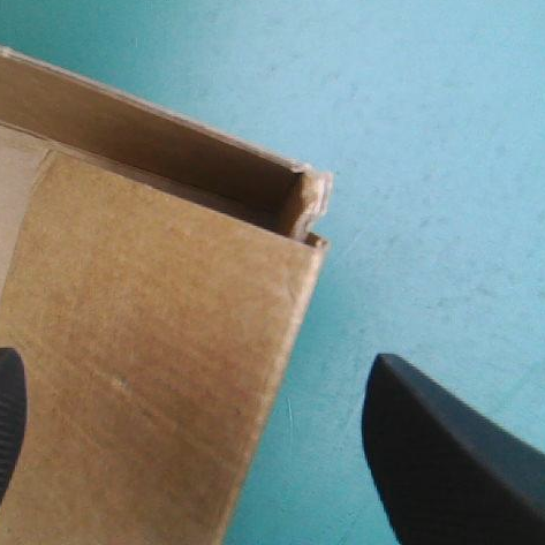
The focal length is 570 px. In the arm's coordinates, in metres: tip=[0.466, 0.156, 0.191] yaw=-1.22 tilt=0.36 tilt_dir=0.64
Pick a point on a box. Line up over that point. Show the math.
Box: at (12, 202)
Spot straight below the gripper: (218, 318)
Gap right in the picture ≈ -0.085 m
Gap up in the picture ≈ 0.044 m
Picture right, in the arm's axes = (cos(yaw), sin(yaw)) = (cos(-1.22), sin(-1.22)) = (0.344, -0.939)
Picture up, in the arm's axes = (-sin(yaw), cos(yaw)) = (0.939, 0.344)
Move = gap right * picture right + gap up * picture up = -0.085 * (0.344, -0.939) + 0.044 * (0.939, 0.344) = (0.012, 0.095) m
Goal = tip + move = (0.466, 0.156) + (0.012, 0.095) = (0.478, 0.251) m
Length of the move = sqrt(0.012^2 + 0.095^2) = 0.096 m
Lined up to begin with (within 0.02 m)? 0.096 >= 0.02, so no
